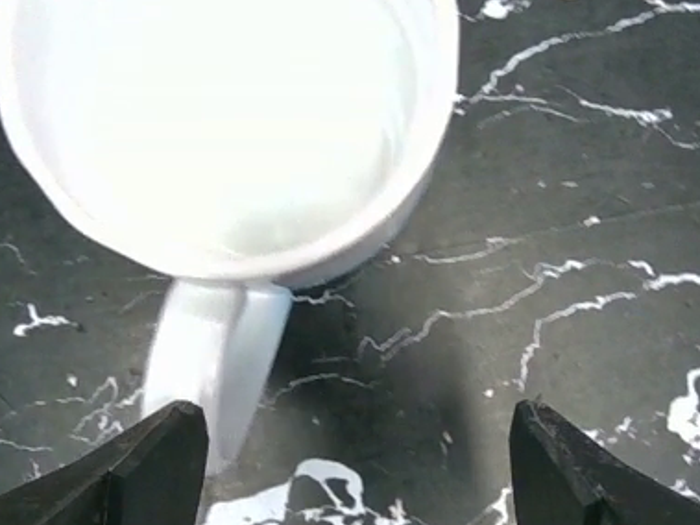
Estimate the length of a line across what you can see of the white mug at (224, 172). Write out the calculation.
Real size ≈ 7.3 cm
Edge pixels: (30, 172), (429, 172)
Apparent size = 429 - 30 = 399 px
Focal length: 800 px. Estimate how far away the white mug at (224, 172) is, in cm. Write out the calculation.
Depth = focal length · real size / apparent size = 800 · 7.3 / 399 = 14.6 cm
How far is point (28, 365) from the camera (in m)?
0.235
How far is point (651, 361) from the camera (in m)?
0.236
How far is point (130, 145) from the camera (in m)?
0.152
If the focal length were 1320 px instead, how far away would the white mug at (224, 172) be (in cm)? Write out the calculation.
Depth = focal length · real size / apparent size = 1320 · 7.3 / 399 = 24.2 cm
